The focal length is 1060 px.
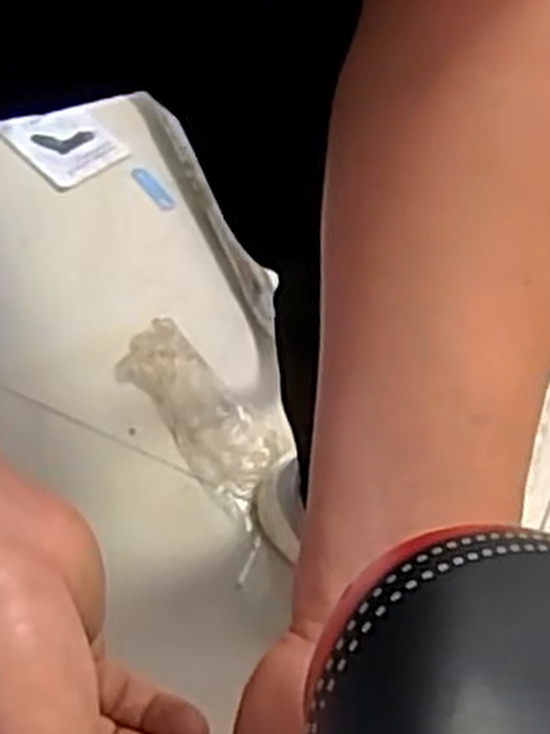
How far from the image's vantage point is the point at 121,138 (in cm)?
112.7

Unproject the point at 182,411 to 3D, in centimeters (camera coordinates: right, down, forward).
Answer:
(-8.3, 4.0, 94.1)

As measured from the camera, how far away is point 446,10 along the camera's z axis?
0.36 metres

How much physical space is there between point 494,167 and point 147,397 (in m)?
0.64

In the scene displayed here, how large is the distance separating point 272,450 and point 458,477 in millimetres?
594

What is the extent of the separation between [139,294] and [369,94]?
0.69 metres

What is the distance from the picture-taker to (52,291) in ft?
3.36

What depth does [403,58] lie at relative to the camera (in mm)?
364

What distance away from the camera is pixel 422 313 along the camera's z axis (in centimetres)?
34.7

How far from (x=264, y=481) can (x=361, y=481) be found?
553 millimetres

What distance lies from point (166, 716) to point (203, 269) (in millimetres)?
725

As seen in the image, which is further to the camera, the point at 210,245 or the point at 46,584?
the point at 210,245

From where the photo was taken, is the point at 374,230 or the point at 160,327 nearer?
the point at 374,230

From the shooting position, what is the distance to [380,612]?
0.622 ft

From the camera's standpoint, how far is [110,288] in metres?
1.04

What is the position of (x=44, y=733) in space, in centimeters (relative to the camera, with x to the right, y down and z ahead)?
(-6.2, 9.9, 27.5)

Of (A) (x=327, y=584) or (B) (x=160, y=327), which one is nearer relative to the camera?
(A) (x=327, y=584)

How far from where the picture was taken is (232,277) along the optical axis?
3.447ft

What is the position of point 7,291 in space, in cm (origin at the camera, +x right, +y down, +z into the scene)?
(-25.4, -7.2, 100.5)

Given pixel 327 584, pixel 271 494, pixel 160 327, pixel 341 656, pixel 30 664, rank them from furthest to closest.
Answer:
pixel 160 327
pixel 271 494
pixel 327 584
pixel 30 664
pixel 341 656

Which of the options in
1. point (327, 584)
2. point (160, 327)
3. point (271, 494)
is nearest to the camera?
point (327, 584)

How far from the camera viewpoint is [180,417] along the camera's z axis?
3.074 feet

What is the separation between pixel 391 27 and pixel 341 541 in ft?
0.56
